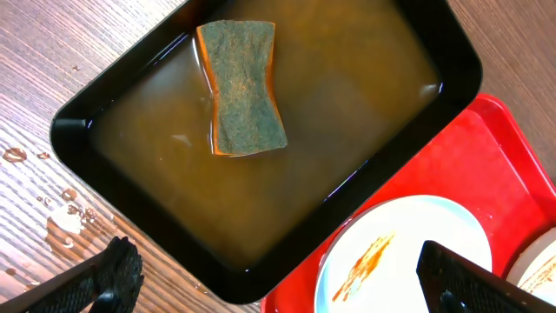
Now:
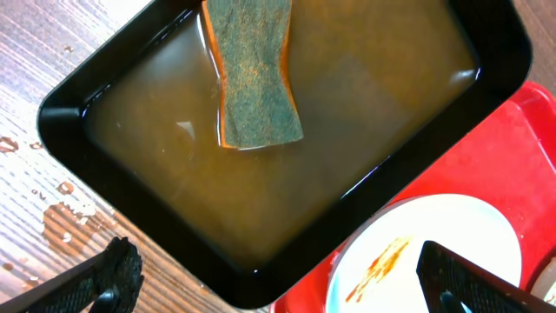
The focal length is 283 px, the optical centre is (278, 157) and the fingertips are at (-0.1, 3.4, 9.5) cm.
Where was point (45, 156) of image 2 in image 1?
[51, 164]
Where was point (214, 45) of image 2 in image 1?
[207, 64]
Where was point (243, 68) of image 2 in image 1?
[233, 84]
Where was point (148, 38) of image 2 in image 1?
[149, 58]
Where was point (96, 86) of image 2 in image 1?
[102, 100]
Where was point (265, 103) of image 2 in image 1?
[253, 114]
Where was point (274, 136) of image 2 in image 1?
[262, 143]
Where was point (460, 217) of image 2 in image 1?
[435, 217]
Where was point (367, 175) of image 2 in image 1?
[347, 178]
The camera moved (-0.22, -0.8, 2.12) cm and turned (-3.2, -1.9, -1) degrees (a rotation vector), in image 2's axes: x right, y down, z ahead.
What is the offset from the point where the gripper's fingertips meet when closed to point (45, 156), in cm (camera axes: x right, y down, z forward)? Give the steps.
Match in image 1: (51, 164)
Lens distortion: small
Corrected for the turn = (51, 164) rotated by (3.2, 1.9, 1) degrees = (66, 144)
Parallax in x = 66 - 45 = 21 px
Pixels from centre = 66 - 278 = -212 px
Depth = (focal length * move right - pixels from centre * move ahead) / parallax = (283 * (-0.22) - (-212) * 2.12) / 21 = (-62.26 - (-449.44)) / 21 = 387.18 / 21 = 18.4 cm
Right of the camera: about -15.4 cm
Down from the camera: about -0.1 cm
From the fingertips = (right, down, depth) - fingertips = (-15.4, -0.1, 18.4) - (-0.1, 3.4, 9.5) = (-15.3, -3.5, 8.9) cm
Between the fingers? no
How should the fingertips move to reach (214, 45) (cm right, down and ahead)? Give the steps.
Match in image 1: (207, 64)
Lens distortion: small
Corrected for the turn = (207, 64) rotated by (3.2, 1.9, 1) degrees = (217, 46)
Parallax in x = 217 - 214 = 3 px, too small to triangulate
Depth: about 17.0 cm
Right of the camera = (x - centre x) * depth / focal length = (214 - 278) * 17.0 / 283 = -3.8 cm
Down from the camera = (y - centre y) * depth / focal length = (45 - 157) * 17.0 / 283 = -6.7 cm
From the fingertips = (right, down, depth) - fingertips = (-3.8, -6.7, 17.0) - (-0.1, 3.4, 9.5) = (-3.7, -10.1, 7.5) cm
Between the fingers? no
